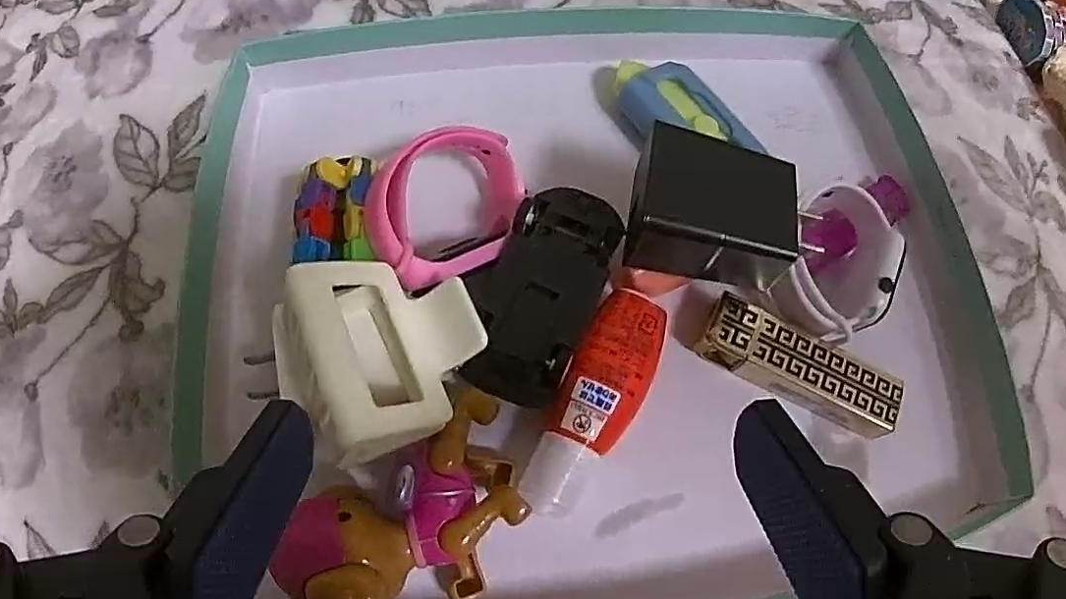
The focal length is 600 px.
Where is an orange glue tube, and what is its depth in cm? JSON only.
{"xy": [611, 366], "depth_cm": 17.8}
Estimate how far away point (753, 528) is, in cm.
17.4
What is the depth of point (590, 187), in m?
0.23
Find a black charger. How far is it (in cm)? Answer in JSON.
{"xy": [709, 199], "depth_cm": 17.0}
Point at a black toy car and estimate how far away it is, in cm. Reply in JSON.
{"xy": [542, 288], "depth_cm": 18.4}
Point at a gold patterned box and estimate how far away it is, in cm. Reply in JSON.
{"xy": [808, 376], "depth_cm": 18.1}
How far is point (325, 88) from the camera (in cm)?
25.0
